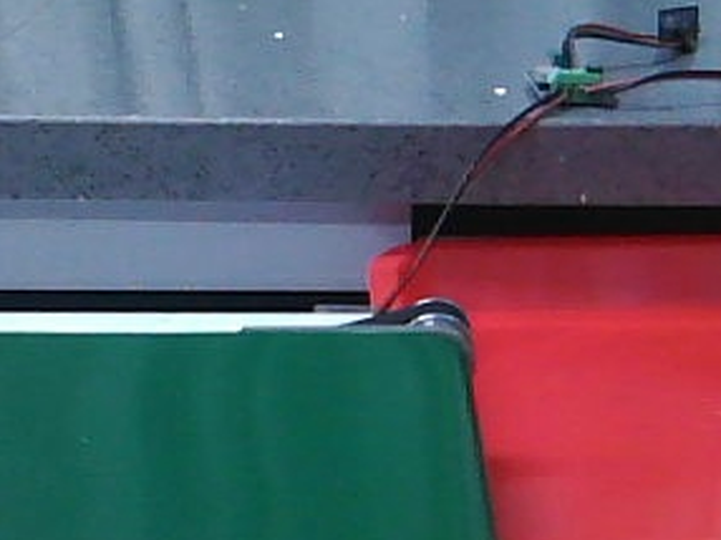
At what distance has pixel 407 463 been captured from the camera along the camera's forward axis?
1.131 feet

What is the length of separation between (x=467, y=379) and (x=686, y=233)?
9.14 inches

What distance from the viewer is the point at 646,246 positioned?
577mm

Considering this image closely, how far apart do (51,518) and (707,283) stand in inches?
14.27

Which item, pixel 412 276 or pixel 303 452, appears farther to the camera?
pixel 412 276

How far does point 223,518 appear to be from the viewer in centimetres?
32.0

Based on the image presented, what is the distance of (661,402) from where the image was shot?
50.9 cm

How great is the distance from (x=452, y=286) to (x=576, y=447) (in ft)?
0.429

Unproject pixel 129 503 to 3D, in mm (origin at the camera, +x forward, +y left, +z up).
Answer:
(325, 61, -62)

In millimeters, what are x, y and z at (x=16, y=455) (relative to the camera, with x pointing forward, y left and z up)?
(347, 97, -52)

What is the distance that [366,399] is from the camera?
377 mm

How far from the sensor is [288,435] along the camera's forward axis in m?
0.359

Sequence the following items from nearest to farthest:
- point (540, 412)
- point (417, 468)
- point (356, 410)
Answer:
point (417, 468)
point (356, 410)
point (540, 412)

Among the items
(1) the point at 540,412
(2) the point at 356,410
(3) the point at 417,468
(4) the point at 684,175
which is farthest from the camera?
(4) the point at 684,175

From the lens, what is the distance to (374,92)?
59.7cm

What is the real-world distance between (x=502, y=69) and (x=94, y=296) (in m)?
0.233

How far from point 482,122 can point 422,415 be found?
21.4 centimetres

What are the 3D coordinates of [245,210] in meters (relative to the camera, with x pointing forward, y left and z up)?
(0.580, 0.053, 0.027)

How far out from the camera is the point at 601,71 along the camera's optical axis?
0.573 m

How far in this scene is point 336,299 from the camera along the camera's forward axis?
60.6 centimetres

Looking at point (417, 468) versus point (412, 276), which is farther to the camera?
point (412, 276)

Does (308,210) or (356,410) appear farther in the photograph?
(308,210)

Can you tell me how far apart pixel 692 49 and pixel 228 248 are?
10.56 inches
